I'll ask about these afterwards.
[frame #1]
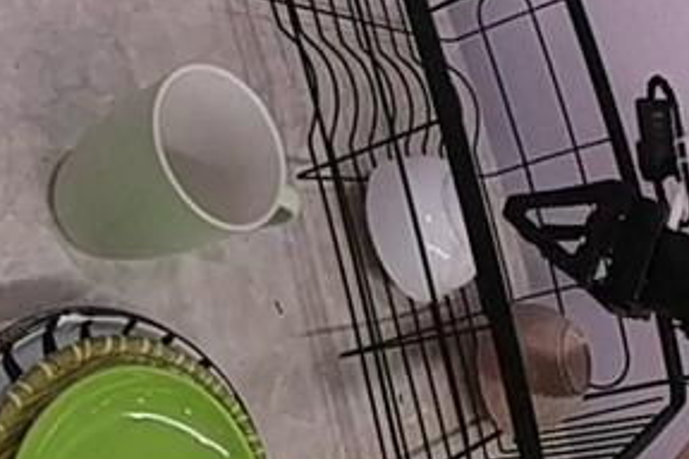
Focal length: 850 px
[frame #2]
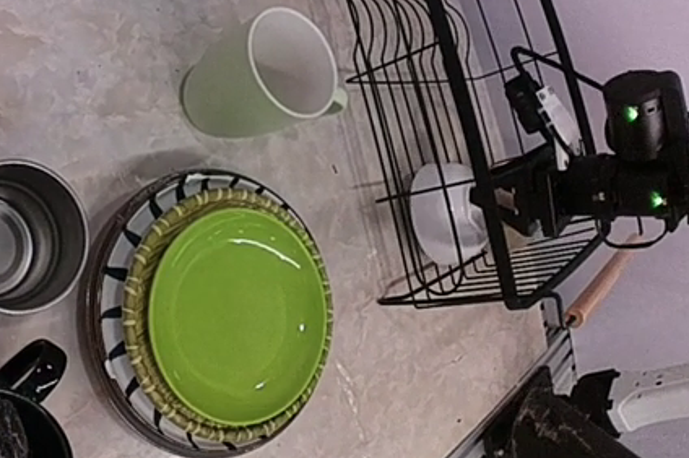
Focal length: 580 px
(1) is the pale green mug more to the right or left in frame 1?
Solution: left
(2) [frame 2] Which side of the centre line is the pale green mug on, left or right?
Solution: left
